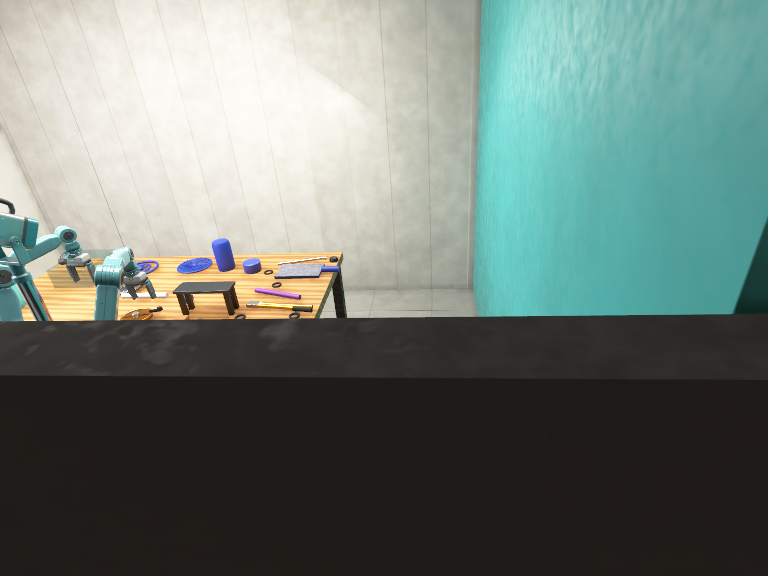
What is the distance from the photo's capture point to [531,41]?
142.6cm

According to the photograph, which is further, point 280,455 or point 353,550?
point 353,550

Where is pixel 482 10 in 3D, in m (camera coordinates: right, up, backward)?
(0.615, 1.734, -2.738)

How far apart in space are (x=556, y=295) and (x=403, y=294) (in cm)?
258.2

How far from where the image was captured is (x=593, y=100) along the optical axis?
0.890 m

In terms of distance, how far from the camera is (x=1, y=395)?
438 mm

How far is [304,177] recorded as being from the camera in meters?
3.427

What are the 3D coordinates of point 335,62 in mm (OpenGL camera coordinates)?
(-334, 1552, -3015)

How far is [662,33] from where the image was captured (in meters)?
0.621

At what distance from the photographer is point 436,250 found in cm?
362.2

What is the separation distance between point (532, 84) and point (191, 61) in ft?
8.731

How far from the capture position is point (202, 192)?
3565 mm

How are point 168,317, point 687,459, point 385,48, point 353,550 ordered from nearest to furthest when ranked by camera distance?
point 687,459 < point 353,550 < point 168,317 < point 385,48

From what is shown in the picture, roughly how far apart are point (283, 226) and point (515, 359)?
3.438 meters

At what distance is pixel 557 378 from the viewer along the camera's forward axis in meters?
0.366

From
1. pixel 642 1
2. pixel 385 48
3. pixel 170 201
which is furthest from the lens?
pixel 170 201

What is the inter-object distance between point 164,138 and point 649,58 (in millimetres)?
3526

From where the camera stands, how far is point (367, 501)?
0.465m

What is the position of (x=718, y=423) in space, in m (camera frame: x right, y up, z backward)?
(0.284, -0.115, -0.371)

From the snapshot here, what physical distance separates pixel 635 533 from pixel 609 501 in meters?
0.059

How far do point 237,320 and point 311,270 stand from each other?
2051 millimetres

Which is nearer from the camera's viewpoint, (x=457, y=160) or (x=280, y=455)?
(x=280, y=455)
